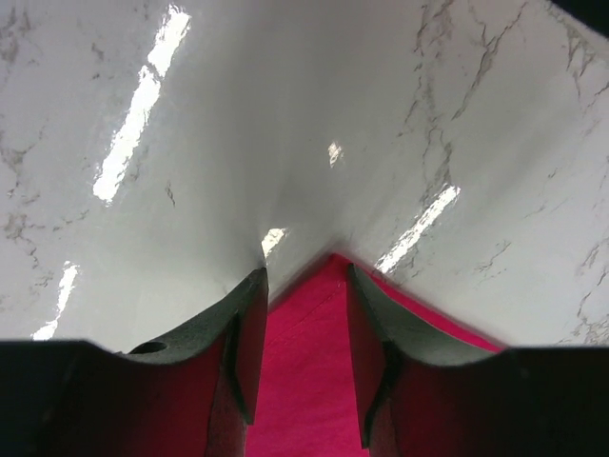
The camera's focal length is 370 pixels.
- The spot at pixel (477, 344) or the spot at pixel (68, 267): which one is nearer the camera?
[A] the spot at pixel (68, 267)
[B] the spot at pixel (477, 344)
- A
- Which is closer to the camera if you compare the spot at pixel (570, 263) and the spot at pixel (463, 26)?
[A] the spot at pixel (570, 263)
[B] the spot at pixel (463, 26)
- B
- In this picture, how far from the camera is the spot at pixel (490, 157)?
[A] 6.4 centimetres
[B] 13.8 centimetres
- B
